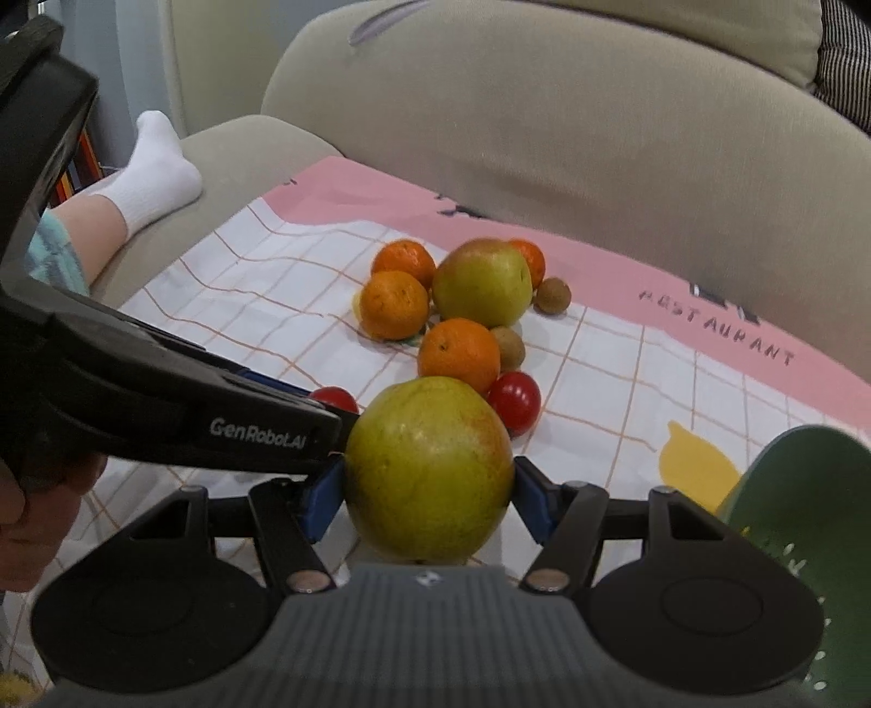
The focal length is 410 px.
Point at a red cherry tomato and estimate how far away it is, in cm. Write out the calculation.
Pixel: (515, 396)
Opposite edges: (501, 376), (533, 424)
Size in pixels = sqrt((533 - 501)^2 + (424 - 376)^2) = 58 px
Real size ≈ 3.1 cm
Distance from the camera = focal length * real size / size in pixels = 410 * 3.1 / 58 = 21.9 cm
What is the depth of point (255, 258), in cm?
36.9
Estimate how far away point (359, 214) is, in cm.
39.6
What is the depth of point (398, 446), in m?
0.112
